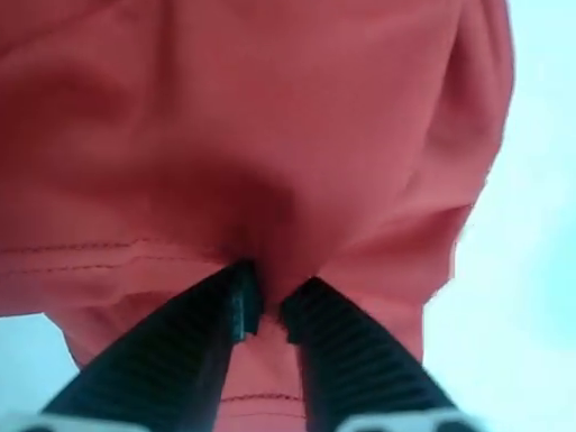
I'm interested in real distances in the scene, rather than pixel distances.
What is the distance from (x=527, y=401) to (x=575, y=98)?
0.092 meters

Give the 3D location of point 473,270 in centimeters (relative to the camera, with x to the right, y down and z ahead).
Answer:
(5.0, 1.5, 13.8)

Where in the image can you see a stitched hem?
(83,247)

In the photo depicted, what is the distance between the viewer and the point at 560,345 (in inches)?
5.77

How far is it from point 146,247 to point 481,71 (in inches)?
3.56

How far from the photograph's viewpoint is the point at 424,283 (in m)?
0.133

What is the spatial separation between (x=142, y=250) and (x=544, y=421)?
13.2 centimetres

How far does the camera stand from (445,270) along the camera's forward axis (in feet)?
0.435

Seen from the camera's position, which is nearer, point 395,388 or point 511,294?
point 395,388

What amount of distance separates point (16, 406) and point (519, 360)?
0.513ft

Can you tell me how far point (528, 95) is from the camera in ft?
0.386

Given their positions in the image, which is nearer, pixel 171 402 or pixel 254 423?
pixel 171 402

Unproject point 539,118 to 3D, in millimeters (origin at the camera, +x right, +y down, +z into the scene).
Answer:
(59, -23, 120)

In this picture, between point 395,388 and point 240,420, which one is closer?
point 395,388

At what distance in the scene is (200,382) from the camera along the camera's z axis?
93 millimetres

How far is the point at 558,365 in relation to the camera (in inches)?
5.90

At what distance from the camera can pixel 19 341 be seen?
0.152 m

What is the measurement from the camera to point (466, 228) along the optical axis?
13.1 cm
